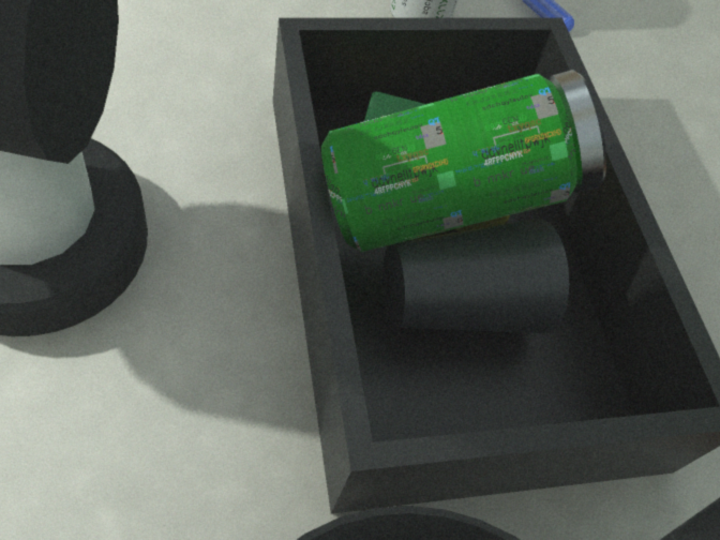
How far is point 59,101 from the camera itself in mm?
295

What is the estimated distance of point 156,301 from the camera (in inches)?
16.98

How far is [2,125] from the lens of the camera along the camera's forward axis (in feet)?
0.898

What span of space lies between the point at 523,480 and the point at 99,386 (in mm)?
236

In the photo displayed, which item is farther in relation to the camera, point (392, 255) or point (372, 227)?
point (392, 255)

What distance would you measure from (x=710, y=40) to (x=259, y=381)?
1.675 ft

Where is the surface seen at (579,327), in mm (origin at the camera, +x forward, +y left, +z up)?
(465, -138, -36)

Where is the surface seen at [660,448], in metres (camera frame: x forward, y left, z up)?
(0.369, -0.150, -0.089)

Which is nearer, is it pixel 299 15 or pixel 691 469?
pixel 691 469

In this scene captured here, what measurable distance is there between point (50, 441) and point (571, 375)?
11.85 inches

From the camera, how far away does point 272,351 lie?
0.426 meters

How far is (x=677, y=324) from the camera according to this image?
1.291 feet

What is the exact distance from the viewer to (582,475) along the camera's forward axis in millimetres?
394

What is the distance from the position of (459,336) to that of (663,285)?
11.8 cm

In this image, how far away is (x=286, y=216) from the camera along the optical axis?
1.573 ft

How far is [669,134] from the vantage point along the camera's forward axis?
1.896 feet
